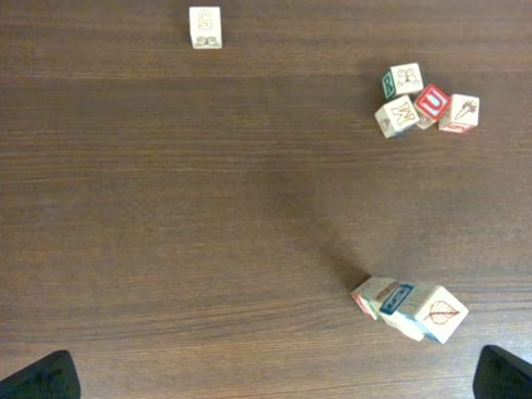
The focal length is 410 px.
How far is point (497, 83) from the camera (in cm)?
46.9
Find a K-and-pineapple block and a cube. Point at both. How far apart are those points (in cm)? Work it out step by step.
K-and-pineapple block: pixel (402, 80), depth ≈ 42.3 cm
Cube: pixel (461, 119), depth ≈ 42.6 cm
Offset across the image ≈ 7.5 cm
Depth offset = 42.6 − 42.3 = 0.3 cm
Straight-line distance = √(offset across the image² + depth offset²) = √(7.5² + 0.3²) = 7.5 cm
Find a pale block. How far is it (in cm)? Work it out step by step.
Location: (397, 114)
Opposite edges: (380, 125), (414, 108)
Apparent span = √((414 − 380)² + (125 − 108)²) = 38 px
Real span ≈ 3.7 cm
Distance from the camera = focal length × real span / apparent span = 410 × 3.7 / 38 = 39.9 cm
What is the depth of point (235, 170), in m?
0.430
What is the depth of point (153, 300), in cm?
41.3
